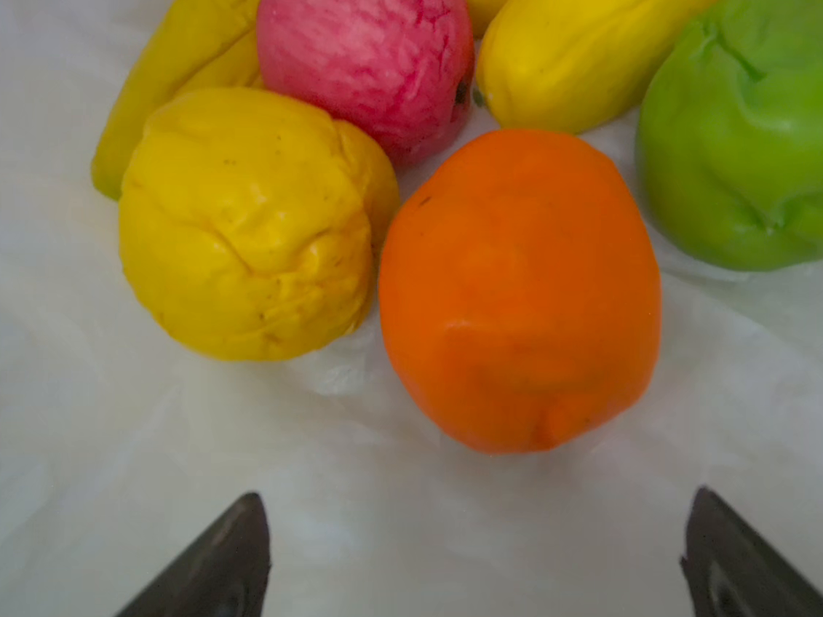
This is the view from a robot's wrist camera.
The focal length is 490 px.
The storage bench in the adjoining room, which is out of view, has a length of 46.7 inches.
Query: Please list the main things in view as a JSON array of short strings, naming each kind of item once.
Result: ["yellow fruit-like objects", "pink-red fruit-like object", "orange fruit-like object", "green fruit-like object", "pale wrinkled surface", "dark gripper fingers"]
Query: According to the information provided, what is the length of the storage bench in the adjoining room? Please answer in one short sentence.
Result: The storage bench is 46.7 inches long.
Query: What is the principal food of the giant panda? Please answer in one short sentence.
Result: The giant panda feeds principally on bamboo.
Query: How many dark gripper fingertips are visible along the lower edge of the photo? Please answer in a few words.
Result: Two fingertips
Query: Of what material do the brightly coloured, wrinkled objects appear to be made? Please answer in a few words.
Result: Soft plastic or rubber
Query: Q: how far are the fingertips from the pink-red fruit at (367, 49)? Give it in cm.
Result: 11.2
